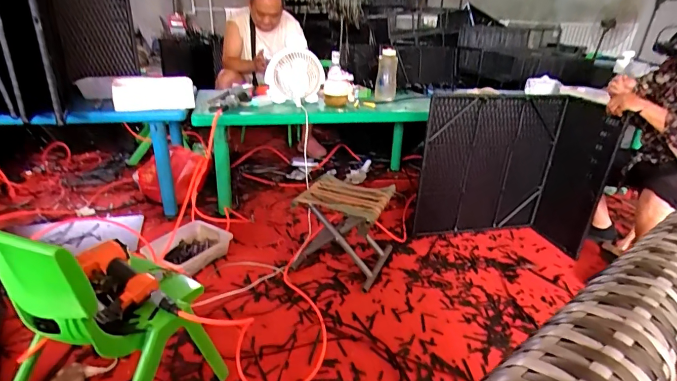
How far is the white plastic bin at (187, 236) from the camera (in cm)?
146.3
